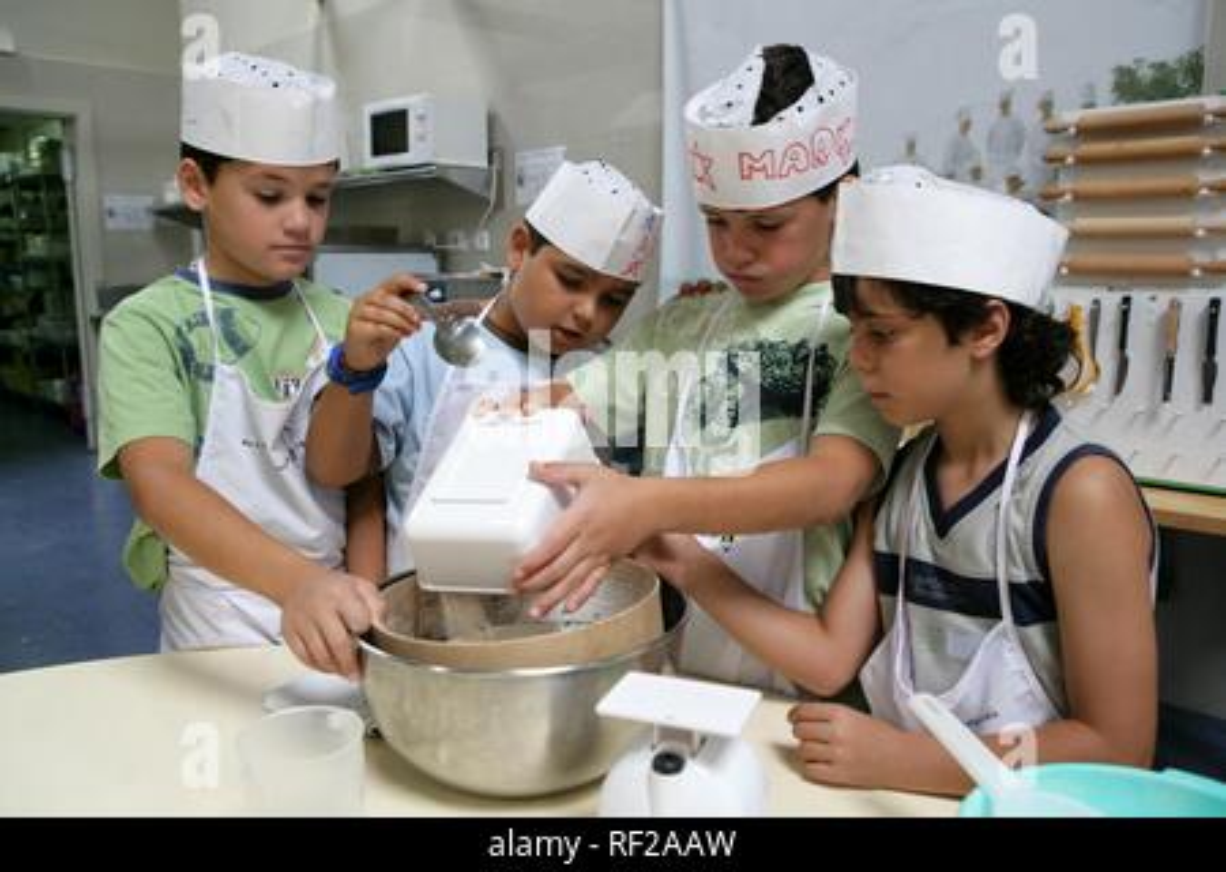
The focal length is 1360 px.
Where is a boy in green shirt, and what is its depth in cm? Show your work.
Position in the image: (736, 374)
Edge pixels: (682, 663), (796, 47)
Apparent size = sqrt((796 - 682)^2 + (663 - 47)^2) = 626 px
True size ≈ 64.9 cm
Distance = focal length * true size / apparent size = 1360 * 64.9 / 626 = 141.0 cm
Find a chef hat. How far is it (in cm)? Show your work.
Position in the image: (946, 235)
Edge pixels: (837, 213), (1058, 260)
Apparent size = sqrt((1058 - 837)^2 + (260 - 213)^2) = 226 px
True size ≈ 20.1 cm
Distance = focal length * true size / apparent size = 1360 * 20.1 / 226 = 121.0 cm
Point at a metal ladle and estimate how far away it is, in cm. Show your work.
Position in the image: (450, 331)
Edge pixels: (418, 295), (475, 361)
Apparent size = sqrt((475 - 418)^2 + (361 - 295)^2) = 87 px
True size ≈ 10.0 cm
Distance = focal length * true size / apparent size = 1360 * 10.0 / 87 = 156.3 cm
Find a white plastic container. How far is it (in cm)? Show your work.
Position in the image: (491, 500)
Edge pixels: (426, 587), (559, 410)
Apparent size = sqrt((559 - 426)^2 + (587 - 410)^2) = 221 px
True size ≈ 18.0 cm
Distance = focal length * true size / apparent size = 1360 * 18.0 / 221 = 110.8 cm
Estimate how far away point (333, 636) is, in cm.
113.2
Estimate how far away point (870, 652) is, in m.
1.348
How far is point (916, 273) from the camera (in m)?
1.218
